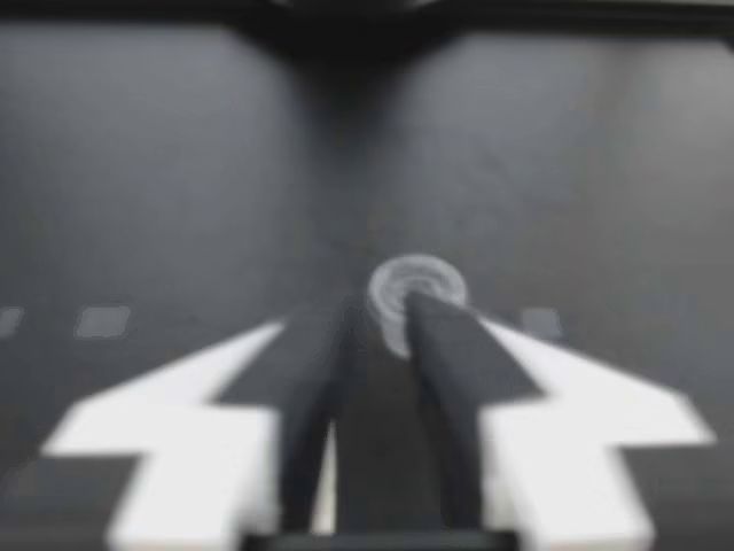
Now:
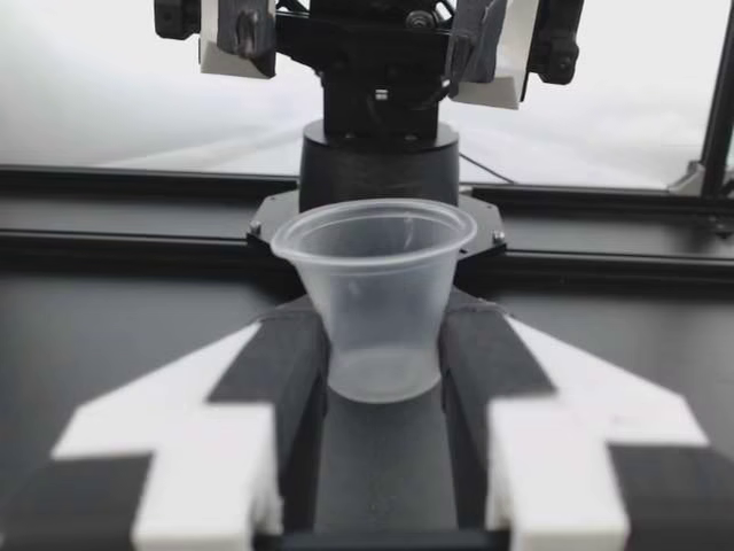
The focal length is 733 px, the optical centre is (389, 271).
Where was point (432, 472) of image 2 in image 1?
[406, 196]
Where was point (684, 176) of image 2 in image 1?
out of view
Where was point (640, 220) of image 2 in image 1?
out of view
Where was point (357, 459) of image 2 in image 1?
[343, 188]
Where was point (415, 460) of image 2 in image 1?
[392, 187]
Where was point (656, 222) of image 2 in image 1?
out of view
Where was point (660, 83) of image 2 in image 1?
out of view
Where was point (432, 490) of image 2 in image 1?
[407, 211]
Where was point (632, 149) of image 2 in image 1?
out of view
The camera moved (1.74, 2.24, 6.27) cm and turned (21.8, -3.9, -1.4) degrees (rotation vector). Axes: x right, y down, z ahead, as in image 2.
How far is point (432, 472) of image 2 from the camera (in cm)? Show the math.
In image 1: (406, 196)
Lens distortion: small
Without the rotation = (406, 196) rotated by (-21.8, 3.9, 1.4) degrees = (457, 482)
Disparity in x = 457 − 432 = 25 px
Pixels from centre = 457 − 389 = 68 px
Depth = (focal length × move right − pixels from centre × move ahead) ÷ disparity = (733 × 1.74 − 68 × 6.27) ÷ 25 = (1275.42 − 426.36) ÷ 25 = 849.06 ÷ 25 = 34.0 cm
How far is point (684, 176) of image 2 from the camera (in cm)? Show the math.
In image 1: out of view, so can't triangulate
Estimated depth ≈ 74.8 cm
